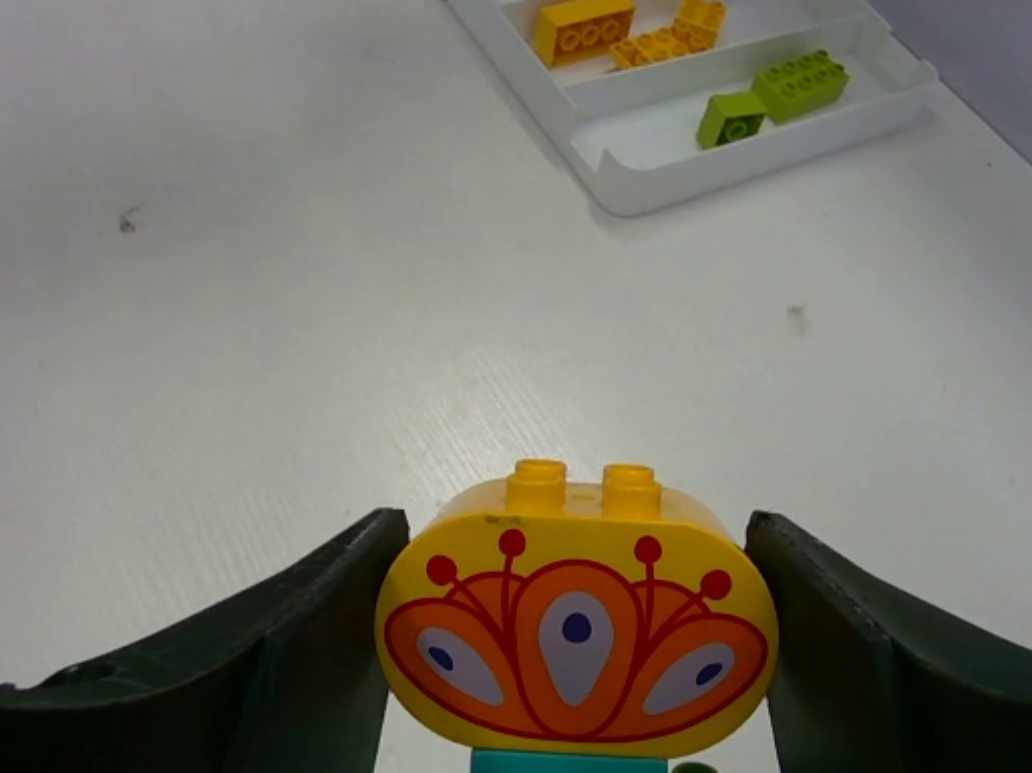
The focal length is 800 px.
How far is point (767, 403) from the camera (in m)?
0.41
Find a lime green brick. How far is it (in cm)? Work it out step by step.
Position in the image: (735, 117)
Endpoints: (701, 125), (765, 106)
Apparent size = √((765 − 701)² + (125 − 106)²) = 67 px
True size ≈ 3.9 cm
Depth = focal length × true size ÷ apparent size = 800 × 3.9 ÷ 67 = 46.6 cm
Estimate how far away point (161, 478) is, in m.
0.33
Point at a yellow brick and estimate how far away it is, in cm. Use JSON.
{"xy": [578, 29], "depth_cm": 49.8}
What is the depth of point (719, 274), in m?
0.45
